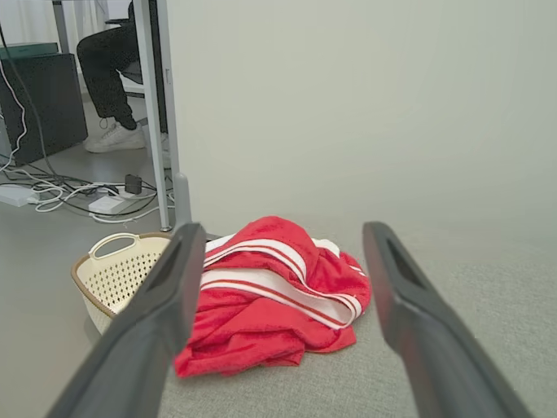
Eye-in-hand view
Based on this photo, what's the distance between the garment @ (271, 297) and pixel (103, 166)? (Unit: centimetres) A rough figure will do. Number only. 181
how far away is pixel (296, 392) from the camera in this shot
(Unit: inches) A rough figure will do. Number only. 11
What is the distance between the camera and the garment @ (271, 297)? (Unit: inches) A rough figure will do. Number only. 13
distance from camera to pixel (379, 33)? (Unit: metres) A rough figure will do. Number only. 0.76
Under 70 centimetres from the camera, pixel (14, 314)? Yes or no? no
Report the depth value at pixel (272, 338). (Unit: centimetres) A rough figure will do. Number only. 31
